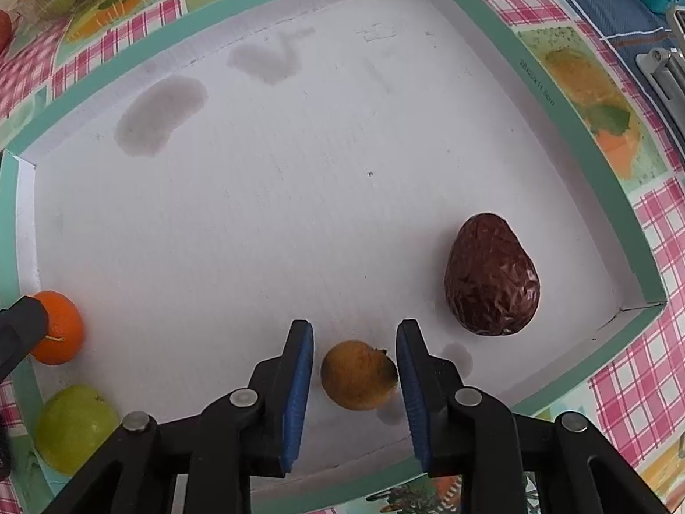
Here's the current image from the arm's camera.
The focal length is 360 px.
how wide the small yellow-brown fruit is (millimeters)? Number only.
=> 28
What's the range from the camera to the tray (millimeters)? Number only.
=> 168
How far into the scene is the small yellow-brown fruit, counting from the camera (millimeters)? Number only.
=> 114
